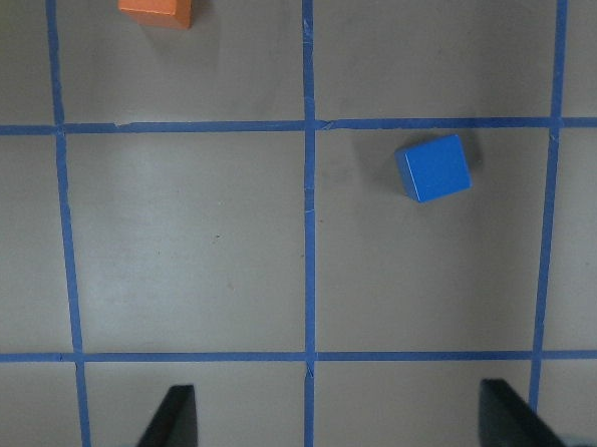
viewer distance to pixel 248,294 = 0.484 meters.
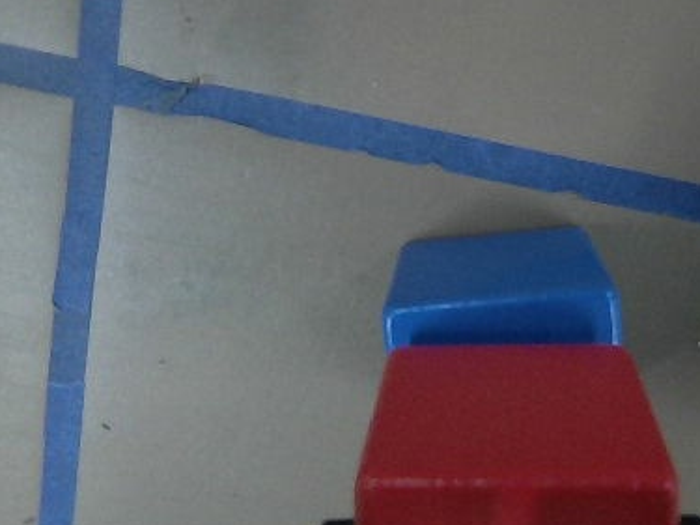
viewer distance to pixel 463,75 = 0.212 meters.
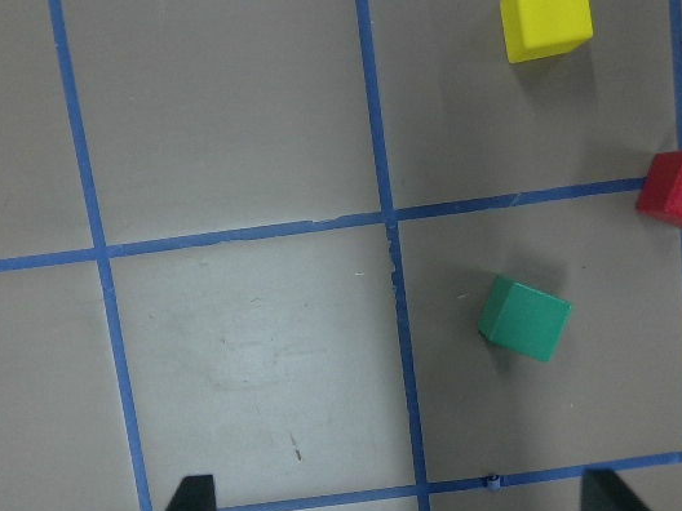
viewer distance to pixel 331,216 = 0.491 meters.
